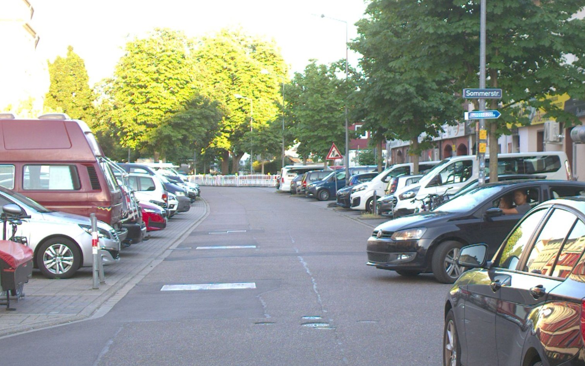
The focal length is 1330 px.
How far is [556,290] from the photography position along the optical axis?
6.08 metres

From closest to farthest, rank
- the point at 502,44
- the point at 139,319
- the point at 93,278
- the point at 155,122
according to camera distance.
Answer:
the point at 139,319, the point at 93,278, the point at 502,44, the point at 155,122

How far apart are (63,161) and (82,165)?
33cm

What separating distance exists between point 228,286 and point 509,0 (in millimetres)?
14156

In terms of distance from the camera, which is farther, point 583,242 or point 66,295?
point 66,295

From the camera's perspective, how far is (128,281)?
19105 millimetres

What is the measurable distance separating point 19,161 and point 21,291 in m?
7.81

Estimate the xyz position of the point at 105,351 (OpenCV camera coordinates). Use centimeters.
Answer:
(-164, 146, 1167)

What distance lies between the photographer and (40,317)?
1438cm

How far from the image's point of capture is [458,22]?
2970 cm

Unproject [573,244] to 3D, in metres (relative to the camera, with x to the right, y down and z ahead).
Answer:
(1.24, 0.27, 5.87)

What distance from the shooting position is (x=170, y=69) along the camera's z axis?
7825 centimetres

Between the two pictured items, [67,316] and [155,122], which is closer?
[67,316]

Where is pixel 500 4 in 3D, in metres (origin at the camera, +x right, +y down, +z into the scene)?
(4.68, -3.98, 29.89)

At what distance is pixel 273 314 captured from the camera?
14.4m

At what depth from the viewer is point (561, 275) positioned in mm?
6657

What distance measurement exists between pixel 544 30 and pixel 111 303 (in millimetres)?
16410

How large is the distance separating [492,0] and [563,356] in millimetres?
24552

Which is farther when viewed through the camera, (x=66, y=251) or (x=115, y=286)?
(x=66, y=251)

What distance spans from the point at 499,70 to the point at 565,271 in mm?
26951

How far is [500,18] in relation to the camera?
1219 inches

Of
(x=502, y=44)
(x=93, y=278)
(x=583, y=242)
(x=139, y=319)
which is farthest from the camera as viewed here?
(x=502, y=44)

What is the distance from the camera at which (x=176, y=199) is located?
38.4 meters
